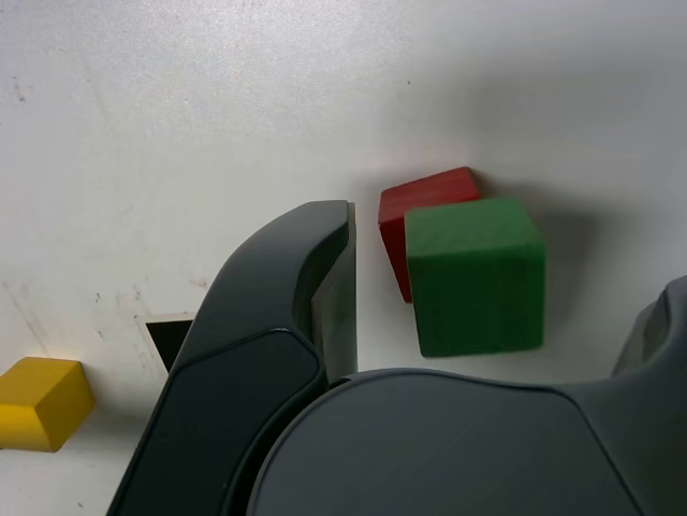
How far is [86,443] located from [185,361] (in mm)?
317

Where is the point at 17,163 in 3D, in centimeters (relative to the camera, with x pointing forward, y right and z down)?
(21.3, -16.5, -4.8)

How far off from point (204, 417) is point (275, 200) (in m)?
0.151

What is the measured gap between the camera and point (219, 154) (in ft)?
0.649

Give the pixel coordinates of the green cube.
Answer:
[477,274]

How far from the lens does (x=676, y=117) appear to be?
167 millimetres

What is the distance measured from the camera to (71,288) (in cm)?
24.7

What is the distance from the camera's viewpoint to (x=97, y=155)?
0.205m

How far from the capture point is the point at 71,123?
0.652 ft

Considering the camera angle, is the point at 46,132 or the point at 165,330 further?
the point at 165,330

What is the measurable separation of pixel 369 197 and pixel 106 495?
0.342m

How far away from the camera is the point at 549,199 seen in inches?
7.43

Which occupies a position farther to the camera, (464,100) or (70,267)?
(70,267)

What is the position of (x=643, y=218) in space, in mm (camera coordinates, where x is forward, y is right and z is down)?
(188, 138, -18)

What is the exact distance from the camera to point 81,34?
0.588ft

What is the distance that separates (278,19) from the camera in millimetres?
168

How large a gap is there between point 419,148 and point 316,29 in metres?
0.065

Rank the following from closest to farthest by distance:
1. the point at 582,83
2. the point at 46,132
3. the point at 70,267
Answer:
the point at 582,83, the point at 46,132, the point at 70,267

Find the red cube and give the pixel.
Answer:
[423, 199]
